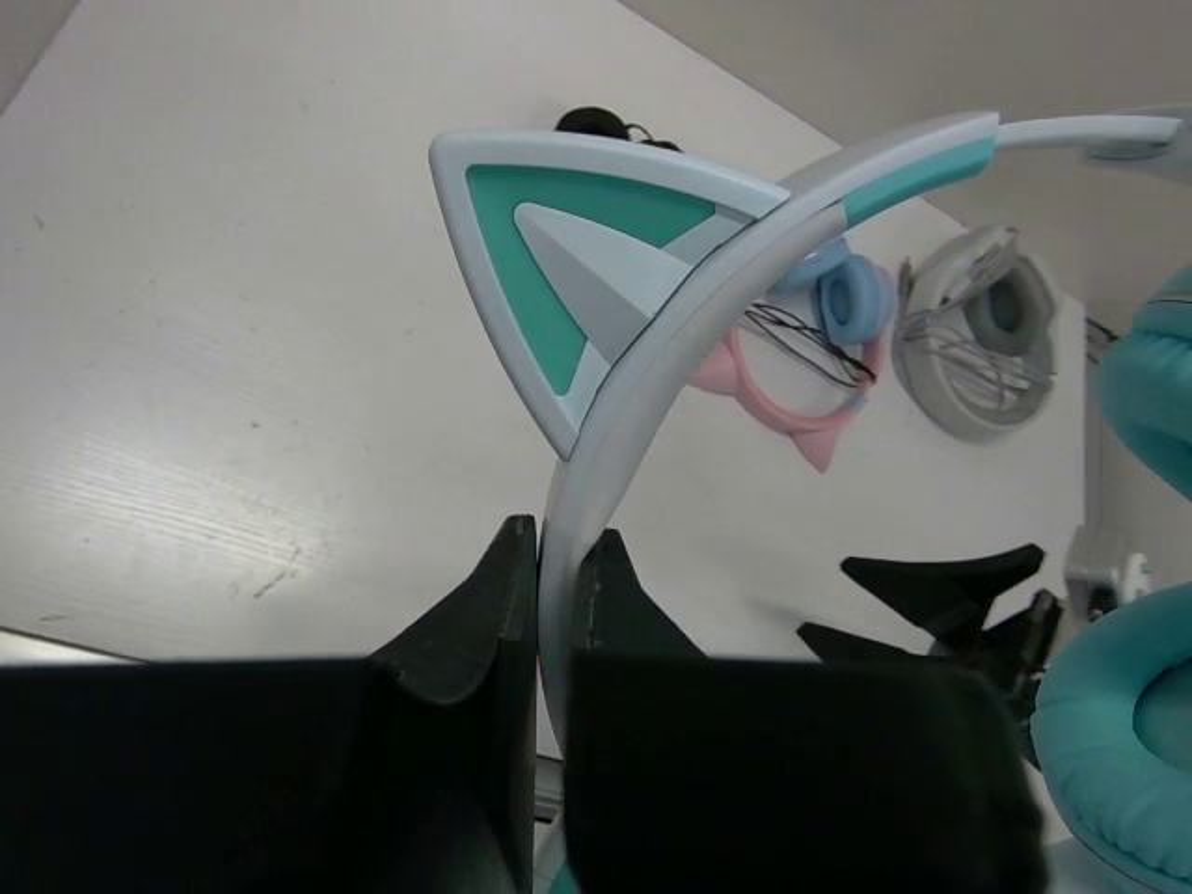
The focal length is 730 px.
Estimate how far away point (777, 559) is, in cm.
66.1
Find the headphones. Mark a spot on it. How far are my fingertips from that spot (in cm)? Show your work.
Where the fingertips would meet: pixel (566, 535), depth ≈ 14.9 cm
Headphones: pixel (975, 354), depth ≈ 81.2 cm
Forward = object depth − fingertip depth = 81.2 − 14.9 = 66.3 cm
Right of the fingertips ≈ 43.0 cm
Down from the fingertips ≈ -12.7 cm
Total distance = √(forward² + right² + down²) = √(66.3² + 43.0² + (-12.7)²) = 80.0 cm
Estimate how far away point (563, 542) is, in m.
0.122
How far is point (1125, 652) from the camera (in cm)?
17.1
